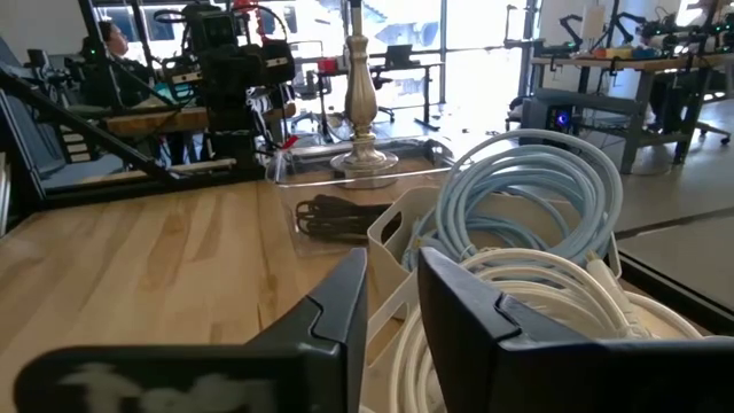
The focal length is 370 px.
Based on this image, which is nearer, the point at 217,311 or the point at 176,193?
the point at 217,311

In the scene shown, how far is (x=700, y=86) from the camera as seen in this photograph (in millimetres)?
2863

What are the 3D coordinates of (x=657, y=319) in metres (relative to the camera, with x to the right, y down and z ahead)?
(0.172, 0.067, 0.217)

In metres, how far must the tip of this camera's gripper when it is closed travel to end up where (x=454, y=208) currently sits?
0.25

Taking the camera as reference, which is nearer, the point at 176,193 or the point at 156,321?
the point at 156,321

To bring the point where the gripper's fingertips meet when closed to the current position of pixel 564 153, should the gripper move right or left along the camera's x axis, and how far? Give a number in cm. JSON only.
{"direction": "right", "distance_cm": 16.3}

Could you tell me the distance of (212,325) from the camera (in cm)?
35.1

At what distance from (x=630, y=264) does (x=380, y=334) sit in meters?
0.27

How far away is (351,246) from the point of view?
471mm

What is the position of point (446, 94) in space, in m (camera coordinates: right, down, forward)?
(0.998, -1.352, 4.564)

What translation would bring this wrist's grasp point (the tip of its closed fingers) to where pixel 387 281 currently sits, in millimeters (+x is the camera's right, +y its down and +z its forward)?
(10, 52, 237)

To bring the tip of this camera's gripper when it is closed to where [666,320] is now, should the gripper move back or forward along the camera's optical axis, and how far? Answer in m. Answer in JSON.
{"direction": "forward", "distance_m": 0.106}

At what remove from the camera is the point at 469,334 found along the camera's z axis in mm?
74

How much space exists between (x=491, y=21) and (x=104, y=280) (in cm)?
465.5

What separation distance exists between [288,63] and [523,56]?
4.20m

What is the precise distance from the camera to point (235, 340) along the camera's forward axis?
33.2cm

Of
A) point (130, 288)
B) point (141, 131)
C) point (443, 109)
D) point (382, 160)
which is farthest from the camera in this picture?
point (443, 109)

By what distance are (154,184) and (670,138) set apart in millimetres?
3614

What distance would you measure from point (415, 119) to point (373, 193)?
160.51 inches

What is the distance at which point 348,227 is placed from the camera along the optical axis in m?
0.48

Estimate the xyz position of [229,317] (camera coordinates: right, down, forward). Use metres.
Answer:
(-0.131, 0.108, 0.362)

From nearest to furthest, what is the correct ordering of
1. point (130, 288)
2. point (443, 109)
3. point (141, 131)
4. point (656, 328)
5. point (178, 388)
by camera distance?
point (178, 388) → point (656, 328) → point (130, 288) → point (141, 131) → point (443, 109)

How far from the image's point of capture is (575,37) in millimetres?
3391

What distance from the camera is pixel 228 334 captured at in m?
0.34

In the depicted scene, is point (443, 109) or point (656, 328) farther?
point (443, 109)

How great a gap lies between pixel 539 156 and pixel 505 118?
13.534 feet

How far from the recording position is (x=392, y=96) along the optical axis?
455.0cm
